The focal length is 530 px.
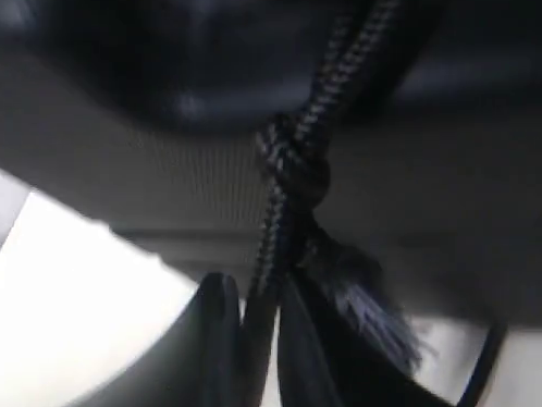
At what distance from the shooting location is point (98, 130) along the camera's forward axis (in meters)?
0.13

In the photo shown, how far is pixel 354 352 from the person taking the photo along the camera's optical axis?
8.2 cm

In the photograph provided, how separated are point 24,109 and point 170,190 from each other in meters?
0.05

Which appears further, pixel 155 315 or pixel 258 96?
pixel 155 315

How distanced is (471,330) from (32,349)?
31.4 centimetres

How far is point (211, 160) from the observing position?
132mm

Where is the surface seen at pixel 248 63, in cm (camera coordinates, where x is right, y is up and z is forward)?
(-0.5, 3.0, 11.6)

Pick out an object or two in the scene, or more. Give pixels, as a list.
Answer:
- cord (266, 253)

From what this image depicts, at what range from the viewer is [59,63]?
0.361 feet

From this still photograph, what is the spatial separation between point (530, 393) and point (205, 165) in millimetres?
186

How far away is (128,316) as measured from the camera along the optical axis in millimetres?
369

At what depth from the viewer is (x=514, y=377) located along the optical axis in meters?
0.24

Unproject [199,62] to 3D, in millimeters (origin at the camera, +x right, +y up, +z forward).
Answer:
(-16, 32, 121)

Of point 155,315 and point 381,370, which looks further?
point 155,315

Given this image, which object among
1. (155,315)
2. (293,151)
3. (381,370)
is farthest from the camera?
(155,315)

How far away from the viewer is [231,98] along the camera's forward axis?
11.6cm

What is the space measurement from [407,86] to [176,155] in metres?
0.06

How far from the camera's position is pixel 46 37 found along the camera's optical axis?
10.6 cm
